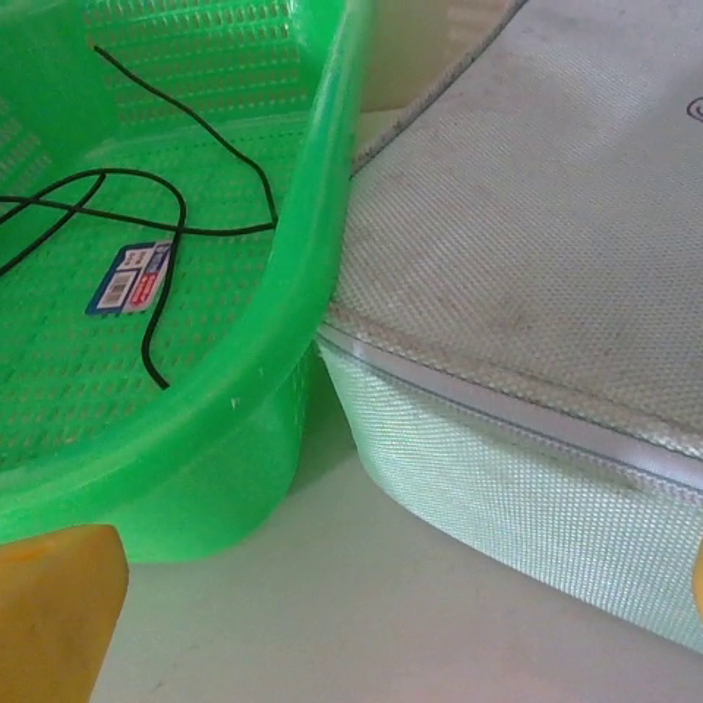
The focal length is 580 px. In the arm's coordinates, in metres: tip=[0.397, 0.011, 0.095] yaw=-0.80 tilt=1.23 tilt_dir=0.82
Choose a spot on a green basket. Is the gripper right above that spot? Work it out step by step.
Green basket: pixel (273, 366)
Where the gripper would land: (448, 687)
Offset right in the picture ≈ -0.026 m
Offset up in the picture ≈ 0.034 m
Picture right, in the arm's axes = (cos(yaw), sin(yaw)) = (cos(-0.80), sin(-0.80)) = (0.697, -0.717)
Picture up, in the arm's axes = (-sin(yaw), cos(yaw)) = (0.717, 0.697)
Move = offset right × picture right + offset up × picture up = -0.026 × (0.697, -0.717) + 0.034 × (0.717, 0.697) = (0.006, 0.042) m
Goal = tip + move = (0.397, 0.011) + (0.006, 0.042) = (0.403, 0.053) m
Distance to move = √(0.006² + 0.042²) = 0.042 m
Lined up (within 0.02 m)? 0.042 ≥ 0.02, so no
